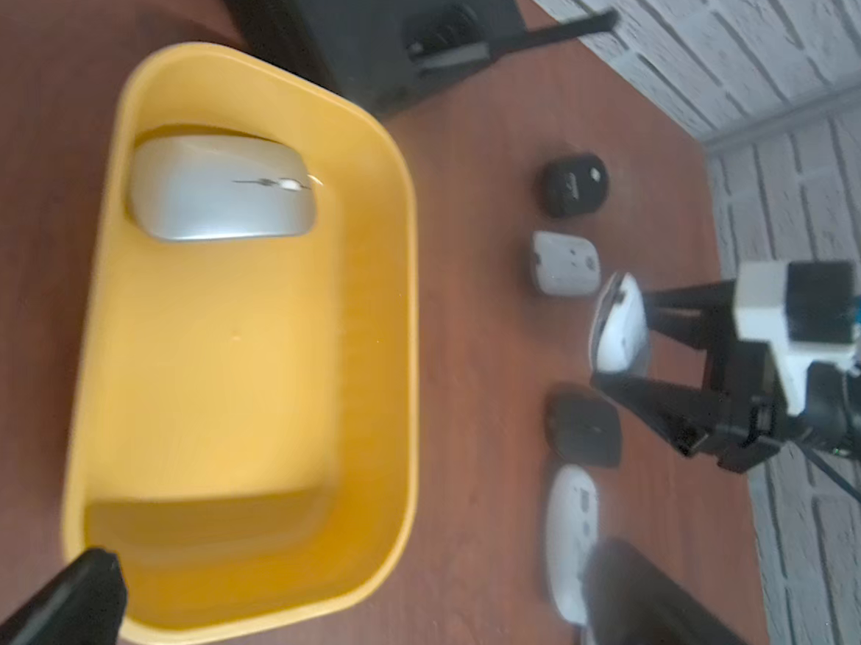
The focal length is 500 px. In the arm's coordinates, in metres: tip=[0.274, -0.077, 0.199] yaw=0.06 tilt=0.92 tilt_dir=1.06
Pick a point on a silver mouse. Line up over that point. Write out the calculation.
Silver mouse: at (223, 187)
Where the gripper would land: (139, 475)
Error right in the image ≈ 0.020 m
Error up in the image ≈ 0.137 m
Image right, in the arm's axes = (cos(yaw), sin(yaw)) = (cos(0.06), sin(0.06)) = (0.998, 0.060)
Image up, in the arm's axes = (-sin(yaw), cos(yaw)) = (-0.060, 0.998)
Move = error right × image right + error up × image up = 0.020 × (0.998, 0.060) + 0.137 × (-0.060, 0.998) = (0.012, 0.138) m
Goal = tip + move = (0.274, -0.077) + (0.012, 0.138) = (0.286, 0.061) m
Length of the move = √(0.012² + 0.138²) = 0.139 m
Lined up before the move (within 0.02 m)? 0.139 ≥ 0.02, so no
